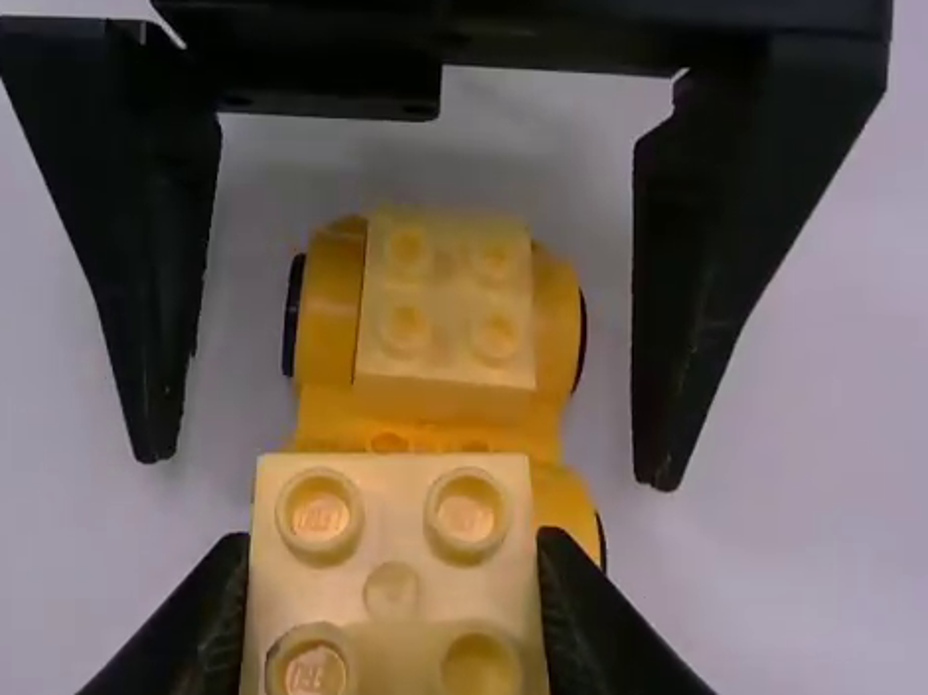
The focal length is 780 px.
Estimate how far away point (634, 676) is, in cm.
6.1
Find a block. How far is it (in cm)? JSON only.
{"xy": [393, 599], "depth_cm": 8.4}
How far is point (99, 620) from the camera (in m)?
0.144
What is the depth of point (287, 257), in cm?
19.1
